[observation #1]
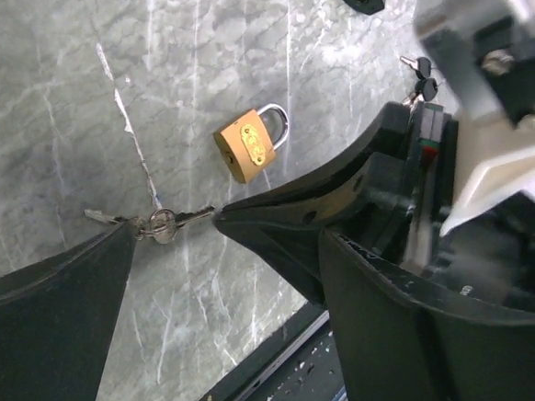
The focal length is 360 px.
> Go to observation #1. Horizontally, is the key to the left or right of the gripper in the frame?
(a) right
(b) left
(a)
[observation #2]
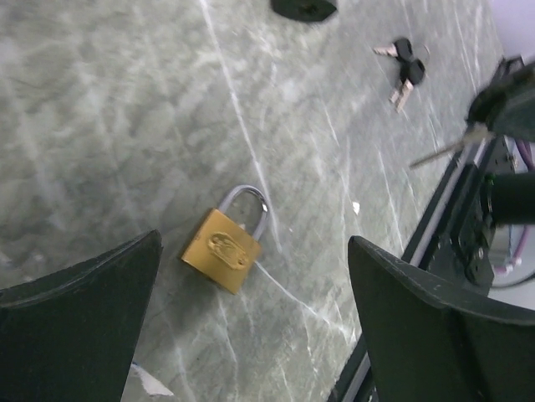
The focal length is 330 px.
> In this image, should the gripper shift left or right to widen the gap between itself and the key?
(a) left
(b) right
(a)
